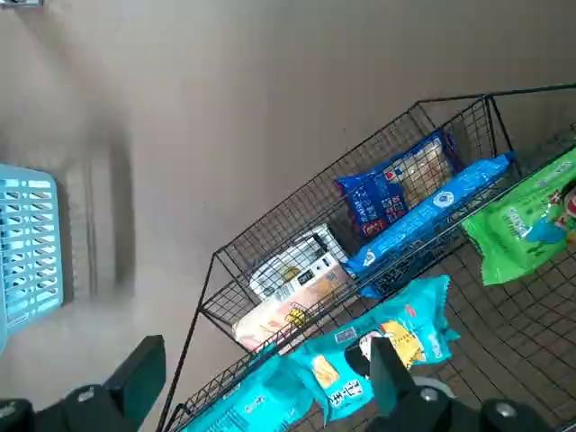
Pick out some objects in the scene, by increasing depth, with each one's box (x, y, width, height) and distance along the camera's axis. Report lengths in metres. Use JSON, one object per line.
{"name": "green snack bag", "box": [463, 148, 113, 137], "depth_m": 0.213}
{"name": "turquoise snack bag", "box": [184, 355, 129, 77], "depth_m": 0.234}
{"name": "turquoise snack bag", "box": [289, 275, 170, 148], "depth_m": 0.238}
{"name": "long blue snack package", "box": [345, 152, 169, 124], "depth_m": 0.397}
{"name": "pink carton", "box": [233, 253, 117, 98], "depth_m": 0.414}
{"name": "dark blue snack bag", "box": [336, 131, 123, 108], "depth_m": 0.539}
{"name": "light blue plastic basket", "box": [0, 165, 63, 188], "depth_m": 0.557}
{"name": "black wire basket", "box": [158, 85, 418, 345], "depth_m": 0.590}

